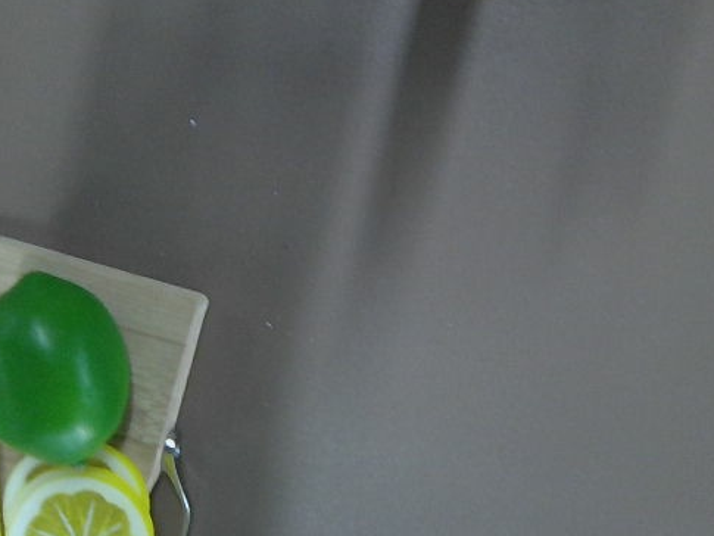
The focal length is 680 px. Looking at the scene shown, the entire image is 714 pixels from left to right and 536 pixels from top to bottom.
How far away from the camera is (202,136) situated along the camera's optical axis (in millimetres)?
289

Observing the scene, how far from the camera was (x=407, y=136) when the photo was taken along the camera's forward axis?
0.947 feet

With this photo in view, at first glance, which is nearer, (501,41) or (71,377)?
(71,377)

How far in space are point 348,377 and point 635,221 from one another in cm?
13.9

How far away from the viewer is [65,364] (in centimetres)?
23.5

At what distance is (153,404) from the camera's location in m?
0.279

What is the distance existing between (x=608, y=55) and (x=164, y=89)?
0.611 feet

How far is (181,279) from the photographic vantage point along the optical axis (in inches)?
11.54

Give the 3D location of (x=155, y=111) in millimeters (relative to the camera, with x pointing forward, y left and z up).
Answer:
(289, 85, 66)

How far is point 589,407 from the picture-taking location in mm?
295

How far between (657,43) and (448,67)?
8.7cm

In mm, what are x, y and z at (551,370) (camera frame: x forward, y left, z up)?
(294, -84, -44)

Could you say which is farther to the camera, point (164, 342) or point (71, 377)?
point (164, 342)

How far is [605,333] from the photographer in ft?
0.960

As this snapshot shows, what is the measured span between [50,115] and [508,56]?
7.64 inches

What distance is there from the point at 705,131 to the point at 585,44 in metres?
0.063

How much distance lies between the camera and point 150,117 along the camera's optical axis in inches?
11.38

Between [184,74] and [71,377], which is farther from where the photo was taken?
[184,74]

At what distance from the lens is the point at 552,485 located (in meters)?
0.297

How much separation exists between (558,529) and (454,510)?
1.85 inches

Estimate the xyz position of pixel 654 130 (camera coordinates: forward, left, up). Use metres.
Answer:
(0.287, -0.125, 0.058)
